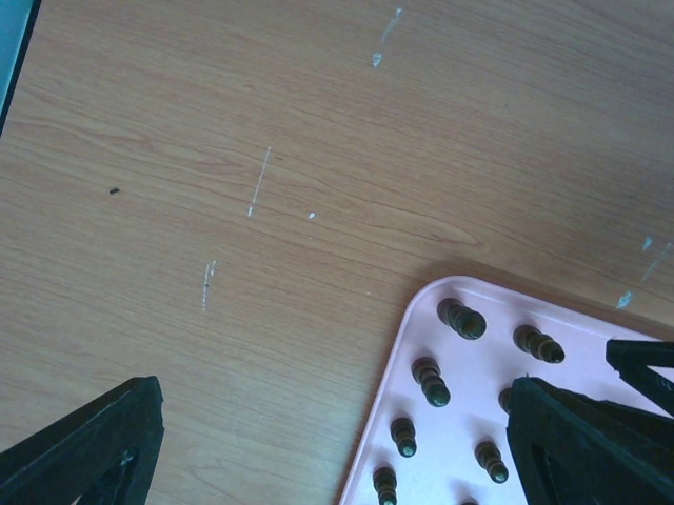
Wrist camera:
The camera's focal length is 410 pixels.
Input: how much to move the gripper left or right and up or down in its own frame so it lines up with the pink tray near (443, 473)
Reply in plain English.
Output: Go 0.071 m to the right and 0.170 m down.
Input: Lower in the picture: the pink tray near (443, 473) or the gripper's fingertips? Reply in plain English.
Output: The pink tray near (443, 473) is lower in the picture.
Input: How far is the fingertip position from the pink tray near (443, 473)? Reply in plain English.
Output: Distance is 0.214 m.
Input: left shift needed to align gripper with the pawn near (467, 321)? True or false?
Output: False
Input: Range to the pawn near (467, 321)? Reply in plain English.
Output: About 0.216 m.
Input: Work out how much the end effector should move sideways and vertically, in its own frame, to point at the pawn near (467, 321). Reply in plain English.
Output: To center the pawn near (467, 321) on the tool axis, the gripper moves 0.069 m to the right and 0.051 m down.
